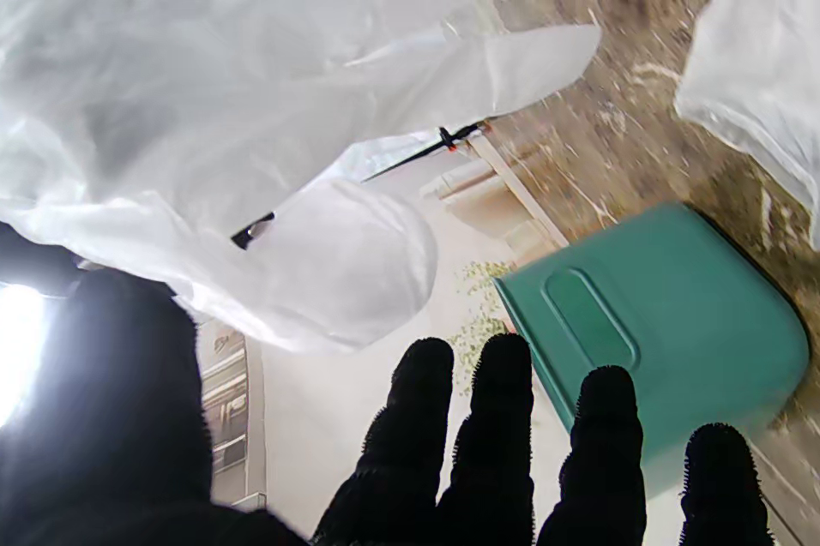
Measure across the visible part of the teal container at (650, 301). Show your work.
Actual size ≈ 14.5 cm
Edge pixels: (551, 399), (770, 284)
Size in pixels = sqrt((770 - 551)^2 + (399 - 284)^2) = 247 px
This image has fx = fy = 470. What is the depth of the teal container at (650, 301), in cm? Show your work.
Distance from the camera = focal length * actual size / size in pixels = 470 * 14.5 / 247 = 27.6 cm
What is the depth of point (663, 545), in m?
0.55
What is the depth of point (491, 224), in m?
0.96
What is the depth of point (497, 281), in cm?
32.3
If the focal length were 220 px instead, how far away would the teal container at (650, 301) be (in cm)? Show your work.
Distance from the camera = focal length * actual size / size in pixels = 220 * 14.5 / 247 = 12.9 cm
